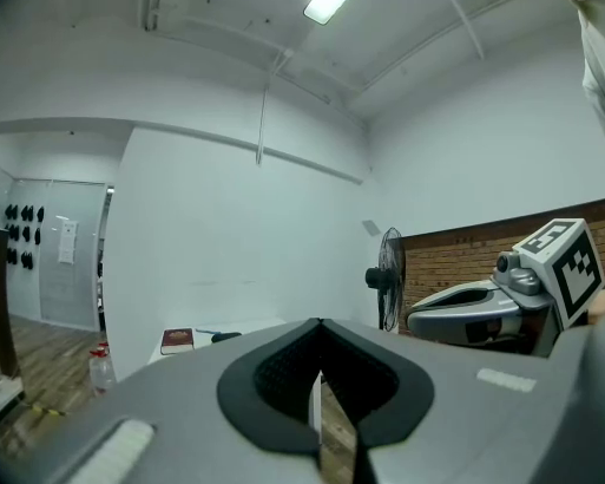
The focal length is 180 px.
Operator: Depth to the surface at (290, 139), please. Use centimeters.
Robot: 144.3 cm
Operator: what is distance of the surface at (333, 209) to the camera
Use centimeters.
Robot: 167.1 cm
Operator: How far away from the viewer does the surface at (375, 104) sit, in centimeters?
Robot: 176.6 cm
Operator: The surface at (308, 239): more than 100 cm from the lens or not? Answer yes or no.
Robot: Yes
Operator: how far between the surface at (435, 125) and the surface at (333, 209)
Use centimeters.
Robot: 137.2 cm
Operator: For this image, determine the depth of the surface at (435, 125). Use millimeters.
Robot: 1292 mm
